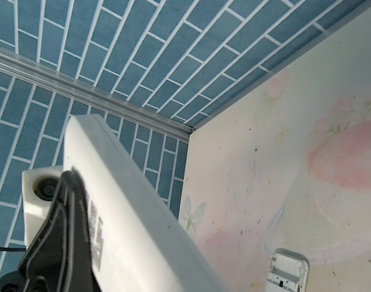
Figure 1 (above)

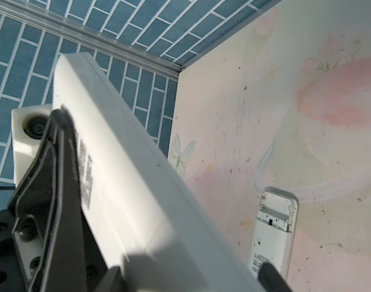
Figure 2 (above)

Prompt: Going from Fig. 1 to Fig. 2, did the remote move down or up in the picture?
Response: up

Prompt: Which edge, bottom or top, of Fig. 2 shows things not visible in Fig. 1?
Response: bottom

